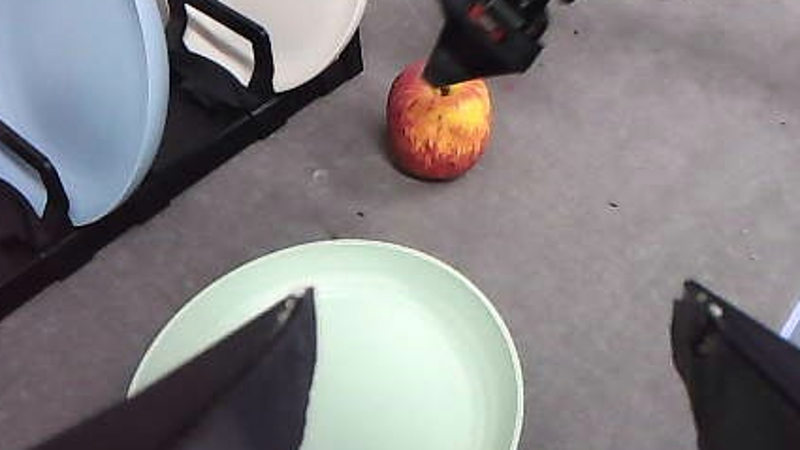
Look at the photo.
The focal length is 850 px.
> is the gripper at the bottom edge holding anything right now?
no, its jaws are open and empty
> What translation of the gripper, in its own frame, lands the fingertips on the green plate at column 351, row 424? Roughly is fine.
Left: 8 centimetres, down: 22 centimetres, forward: 25 centimetres.
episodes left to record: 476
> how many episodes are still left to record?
476 episodes
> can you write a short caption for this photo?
grippers at work around an apple and some pastel plates on a grey surface.
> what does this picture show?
a robot's open gripper is over a pale green plate on a grey surface, with a red and yellow apple nearby, another black gripper tip by the apple, and more plates in a black rack.
